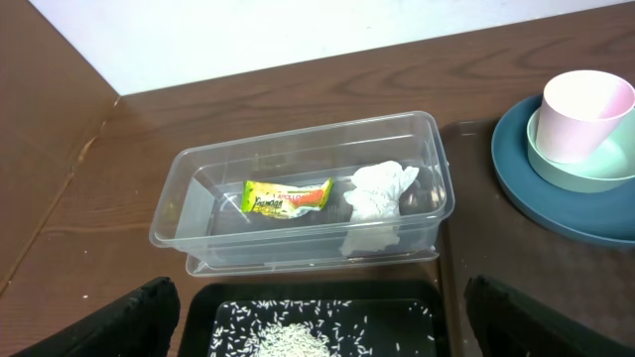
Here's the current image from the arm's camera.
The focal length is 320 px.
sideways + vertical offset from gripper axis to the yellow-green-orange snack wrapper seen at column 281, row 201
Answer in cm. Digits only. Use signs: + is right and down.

[-5.0, 14.2]

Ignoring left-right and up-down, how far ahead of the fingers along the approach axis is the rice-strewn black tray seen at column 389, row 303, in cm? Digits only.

18.0

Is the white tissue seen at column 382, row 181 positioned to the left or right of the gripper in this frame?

right

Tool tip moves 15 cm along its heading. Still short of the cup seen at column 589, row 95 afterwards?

yes

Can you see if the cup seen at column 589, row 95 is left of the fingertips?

no

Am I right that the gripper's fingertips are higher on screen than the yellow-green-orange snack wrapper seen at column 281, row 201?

no

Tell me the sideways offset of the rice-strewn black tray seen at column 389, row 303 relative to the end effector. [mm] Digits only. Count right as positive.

75

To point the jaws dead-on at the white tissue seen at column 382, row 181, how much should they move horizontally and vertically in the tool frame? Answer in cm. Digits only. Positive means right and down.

[7.7, 10.4]

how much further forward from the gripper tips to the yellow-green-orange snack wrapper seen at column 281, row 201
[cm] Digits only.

29.8

